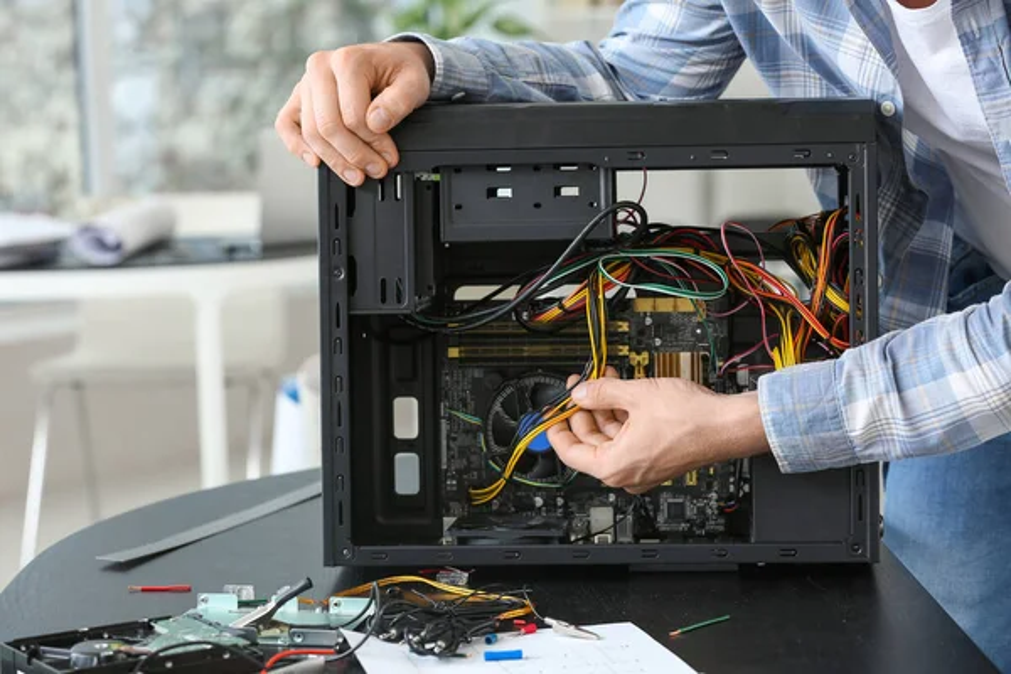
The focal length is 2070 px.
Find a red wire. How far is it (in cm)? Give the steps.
Location: (745, 278)
Edges: (730, 223), (774, 359)
Size in pixels = √((774 − 730)² + (359 − 223)²) = 143 px
Physical size ≈ 10.7 cm
Distance from the camera = focal length × physical size / size in pixels = 2070 × 10.7 / 143 = 154.9 cm
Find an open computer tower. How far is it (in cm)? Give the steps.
Location: (513, 368)
Edges: (326, 408), (871, 246)
Size in pixels = √((871 − 326)² + (408 − 246)²) = 569 px
Physical size ≈ 42.7 cm
Distance from the camera = focal length × physical size / size in pixels = 2070 × 42.7 / 569 = 155.3 cm
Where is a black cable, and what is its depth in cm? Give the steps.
Location: (533, 287)
Edges: (435, 331), (641, 206)
Size in pixels = √((641 − 435)² + (331 − 206)²) = 241 px
Physical size ≈ 18.2 cm
Distance from the camera = focal length × physical size / size in pixels = 2070 × 18.2 / 241 = 156.3 cm
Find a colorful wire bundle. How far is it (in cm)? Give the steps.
Location: (669, 277)
Edges: (413, 324), (848, 256)
Size in pixels = √((848 − 413)² + (324 − 256)²) = 440 px
Physical size ≈ 33.3 cm
Distance from the camera = focal length × physical size / size in pixels = 2070 × 33.3 / 440 = 156.7 cm
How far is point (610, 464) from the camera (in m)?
1.495
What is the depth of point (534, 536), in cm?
156.5
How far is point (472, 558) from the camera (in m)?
1.539
